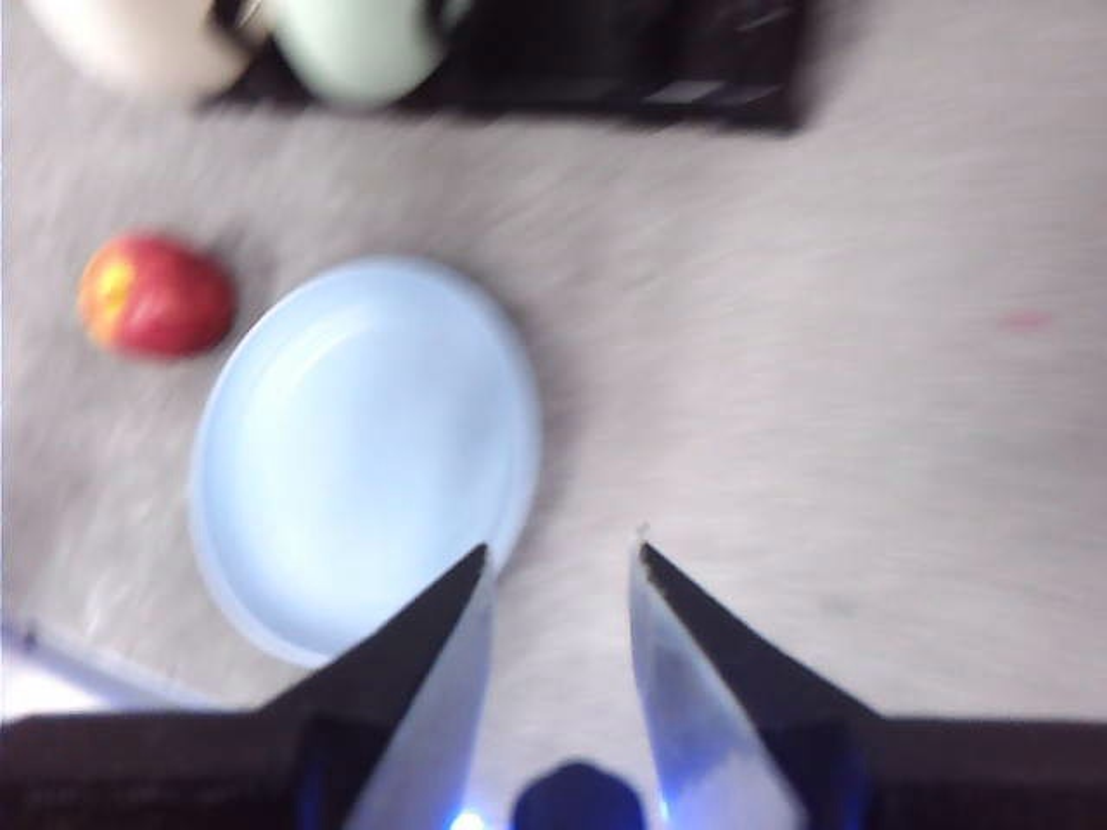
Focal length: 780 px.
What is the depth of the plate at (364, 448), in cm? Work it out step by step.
Real size ≈ 19.6 cm
Edge pixels: (192, 534), (528, 363)
Size in pixels = √((528 - 192)² + (534 - 363)²) = 377 px
Depth = focal length · real size / size in pixels = 780 · 19.6 / 377 = 40.6 cm
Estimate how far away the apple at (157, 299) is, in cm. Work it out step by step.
Real size ≈ 7.0 cm
Edge pixels: (152, 359), (163, 233)
Size in pixels = √((163 - 152)² + (359 - 233)²) = 126 px
Depth = focal length · real size / size in pixels = 780 · 7.0 / 126 = 43.3 cm
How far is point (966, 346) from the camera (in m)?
0.305
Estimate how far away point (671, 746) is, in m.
0.104
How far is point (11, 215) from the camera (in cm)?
57.0
